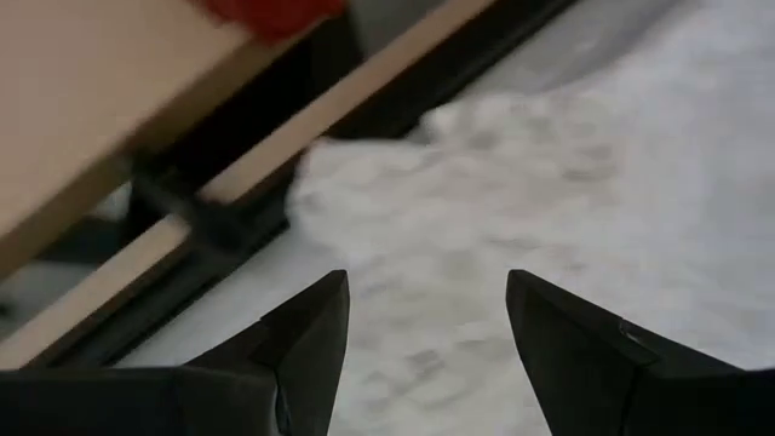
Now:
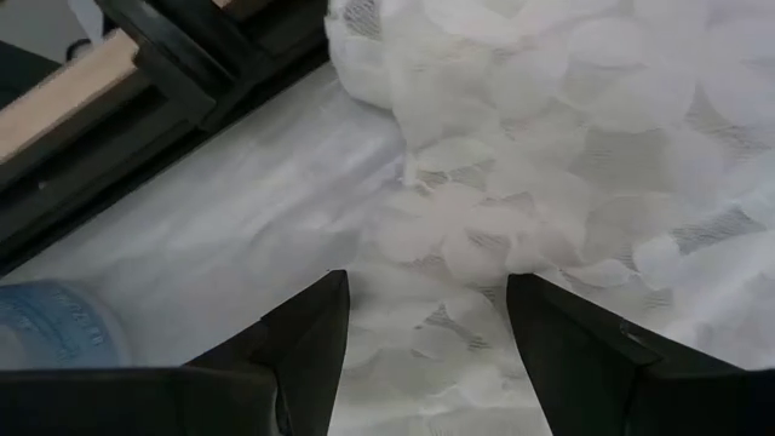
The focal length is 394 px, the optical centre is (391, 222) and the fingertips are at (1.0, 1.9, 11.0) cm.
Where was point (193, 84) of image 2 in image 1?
[215, 248]
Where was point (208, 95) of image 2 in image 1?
[223, 254]
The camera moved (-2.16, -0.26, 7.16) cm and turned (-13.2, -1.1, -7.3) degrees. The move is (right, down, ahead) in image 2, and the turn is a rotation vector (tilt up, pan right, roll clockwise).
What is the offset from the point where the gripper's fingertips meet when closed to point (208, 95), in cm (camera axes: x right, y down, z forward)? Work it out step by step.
Same point in image 1: (223, 254)
Lens distortion: small
With the camera's turn undone = (223, 254) rotated by (13.2, 1.1, 7.3) degrees = (233, 142)
Parallax in y = 142 - 95 = 47 px
Pixels from centre = 142 - 222 = -80 px
Depth = (focal length × move down - pixels from centre × move ahead) / parallax = (394 × (-0.26) - (-80) × 7.16) / 47 = (-102.44 - (-572.8)) / 47 = 470.36 / 47 = 10.0 cm
Right of the camera = (x - centre x) × depth / focal length = (208 - 391) × 10.0 / 394 = -4.6 cm
Down from the camera = (y - centre y) × depth / focal length = (95 - 222) × 10.0 / 394 = -3.2 cm
From the fingertips = (right, down, depth) - fingertips = (-4.6, -3.2, 10.0) - (1.0, 1.9, 11.0) = (-5.6, -5.1, -1.0) cm
If I closed now, would that point be between the fingertips? no
